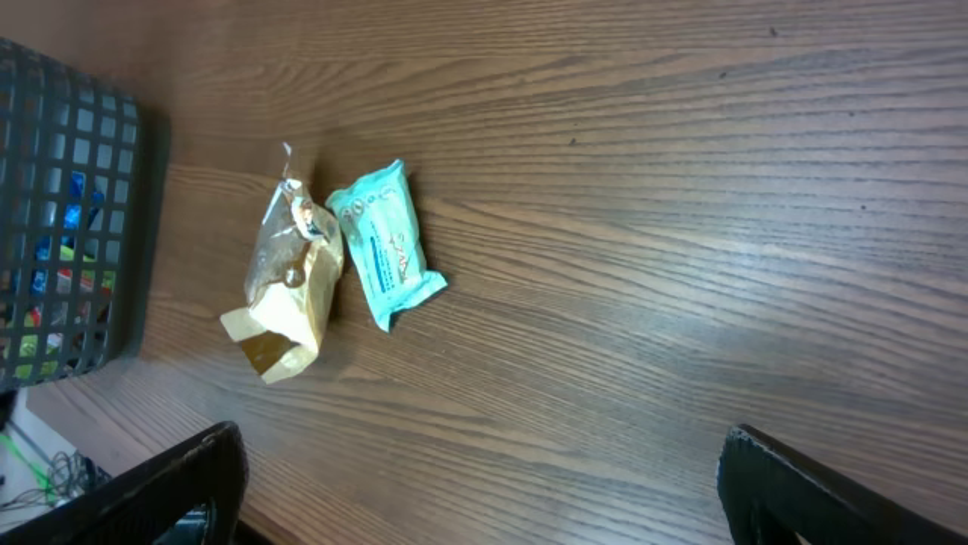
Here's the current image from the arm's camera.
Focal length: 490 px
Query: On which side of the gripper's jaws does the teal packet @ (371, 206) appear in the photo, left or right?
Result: left
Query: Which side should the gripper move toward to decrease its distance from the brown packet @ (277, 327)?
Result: left
